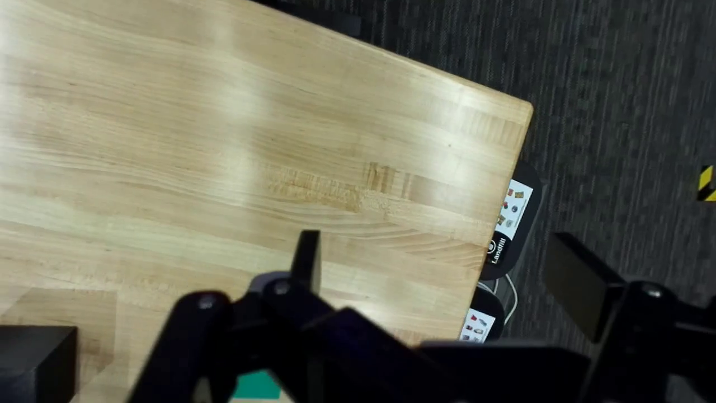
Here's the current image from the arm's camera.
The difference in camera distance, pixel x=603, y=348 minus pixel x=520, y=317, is -1.481 metres.
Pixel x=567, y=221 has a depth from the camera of 1.521 metres.
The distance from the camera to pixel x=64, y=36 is 0.325 metres.
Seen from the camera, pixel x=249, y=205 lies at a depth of 0.376 metres.
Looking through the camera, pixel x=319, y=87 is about 0.371 metres away.
